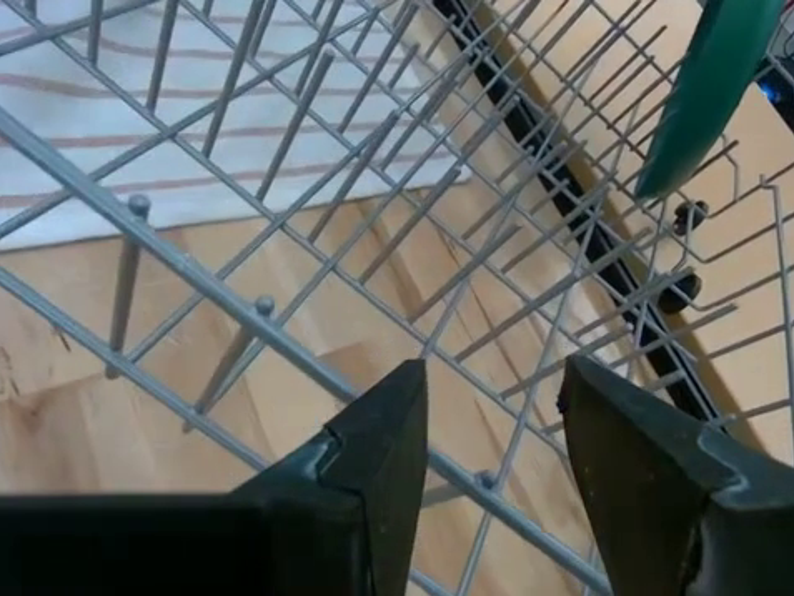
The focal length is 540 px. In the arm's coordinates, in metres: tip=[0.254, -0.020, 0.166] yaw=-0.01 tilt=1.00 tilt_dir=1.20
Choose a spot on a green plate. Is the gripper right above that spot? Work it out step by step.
Green plate: at (726, 25)
Spot straight below the gripper: (279, 518)
Gap right in the picture ≈ 0.176 m
Gap up in the picture ≈ 0.262 m
Picture right, in the arm's axes = (cos(yaw), sin(yaw)) = (cos(-0.01), sin(-0.01)) = (1.000, -0.010)
Picture up, in the arm's axes = (-sin(yaw), cos(yaw)) = (0.010, 1.000)
Move = gap right × picture right + gap up × picture up = 0.176 × (1.000, -0.010) + 0.262 × (0.010, 1.000) = (0.179, 0.260) m
New position = tip + move = (0.254, -0.020) + (0.179, 0.260) = (0.433, 0.240) m
Length of the move = √(0.179² + 0.260²) = 0.316 m
Lined up (within 0.02 m)? 0.316 ≥ 0.02, so no
